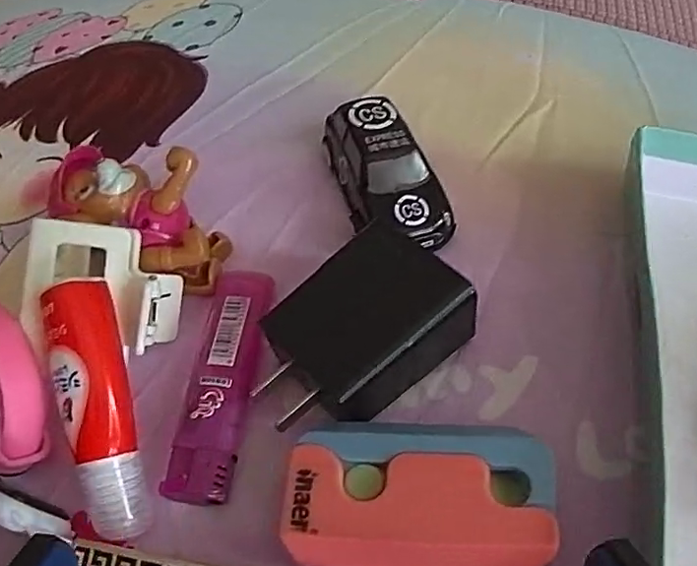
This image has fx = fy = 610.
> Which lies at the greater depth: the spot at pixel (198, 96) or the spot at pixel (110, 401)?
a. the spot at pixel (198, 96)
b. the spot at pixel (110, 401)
a
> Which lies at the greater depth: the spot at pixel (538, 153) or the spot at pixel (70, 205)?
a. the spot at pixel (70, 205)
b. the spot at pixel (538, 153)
b
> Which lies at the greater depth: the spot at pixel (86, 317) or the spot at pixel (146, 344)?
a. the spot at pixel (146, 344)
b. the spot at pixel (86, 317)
a
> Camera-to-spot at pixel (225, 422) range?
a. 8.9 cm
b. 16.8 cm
b
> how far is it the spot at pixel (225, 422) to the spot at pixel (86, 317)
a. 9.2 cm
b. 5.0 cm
b
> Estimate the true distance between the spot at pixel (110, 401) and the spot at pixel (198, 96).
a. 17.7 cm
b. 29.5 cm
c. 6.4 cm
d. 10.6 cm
a
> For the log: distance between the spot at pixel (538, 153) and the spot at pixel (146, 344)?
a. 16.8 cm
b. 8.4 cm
a
